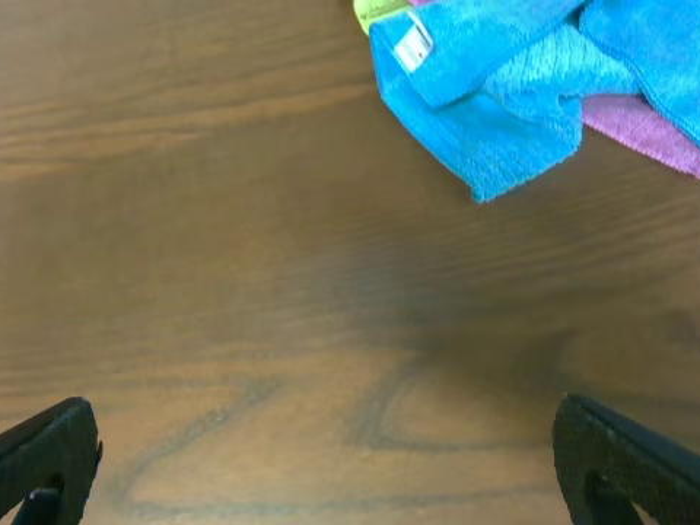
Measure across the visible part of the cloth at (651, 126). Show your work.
Actual size ≈ 2.4 cm
Opposite edges: (639, 151), (659, 114)
Size in the image = √((659 − 639)² + (151 − 114)²) = 42 px
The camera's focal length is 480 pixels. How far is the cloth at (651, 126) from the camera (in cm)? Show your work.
Depth = focal length × actual size ÷ size in the image = 480 × 2.4 ÷ 42 = 27.4 cm
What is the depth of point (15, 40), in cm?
40.8
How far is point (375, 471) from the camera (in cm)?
23.9
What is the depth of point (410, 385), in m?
0.252
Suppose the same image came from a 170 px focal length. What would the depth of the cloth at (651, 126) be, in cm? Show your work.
Depth = focal length × actual size ÷ size in the image = 170 × 2.4 ÷ 42 = 9.7 cm
